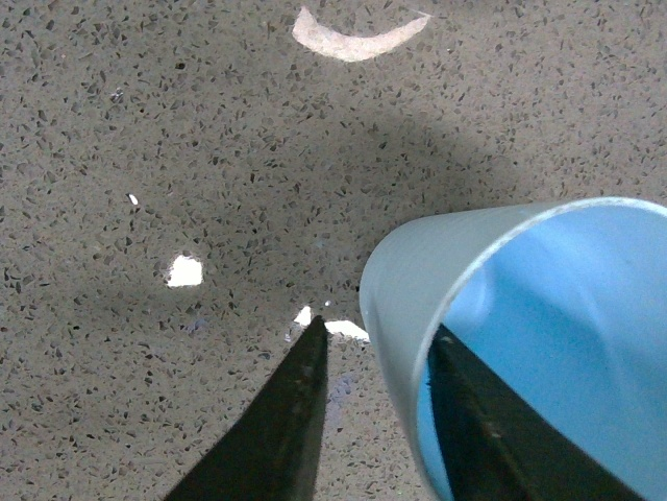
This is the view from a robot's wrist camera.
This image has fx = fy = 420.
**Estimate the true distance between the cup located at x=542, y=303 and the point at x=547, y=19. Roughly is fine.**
11 centimeters.

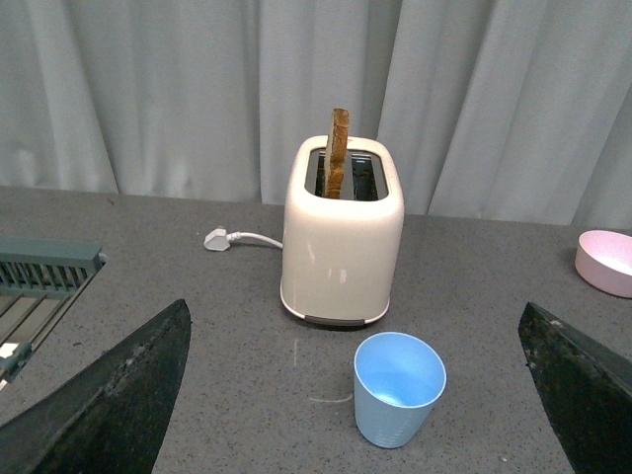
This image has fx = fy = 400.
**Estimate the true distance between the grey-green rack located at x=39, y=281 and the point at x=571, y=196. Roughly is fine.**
89 centimeters.

